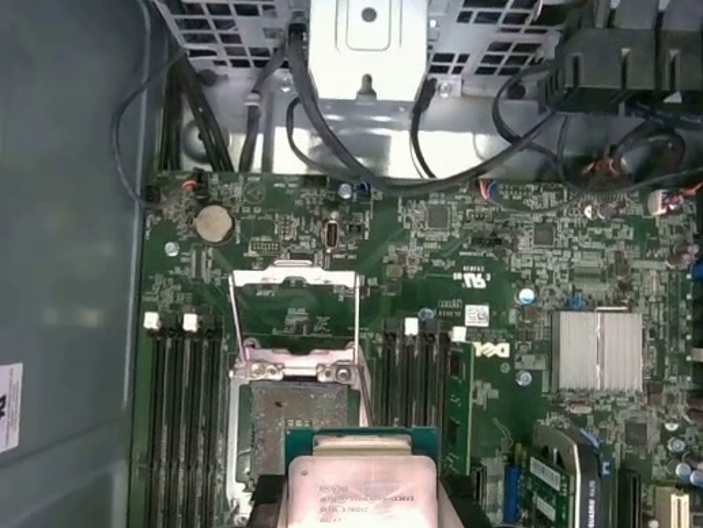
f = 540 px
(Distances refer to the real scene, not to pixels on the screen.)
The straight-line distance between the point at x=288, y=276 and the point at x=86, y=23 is 14.0 cm.
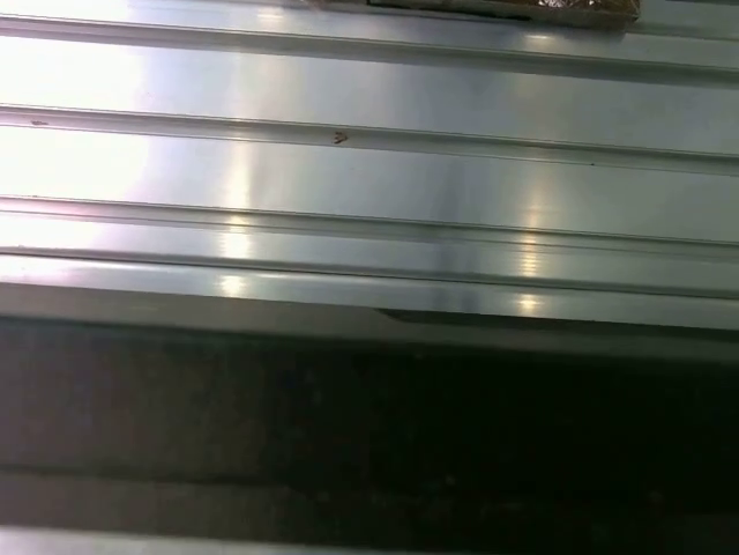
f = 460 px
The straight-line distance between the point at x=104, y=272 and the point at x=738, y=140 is 29.5 cm.
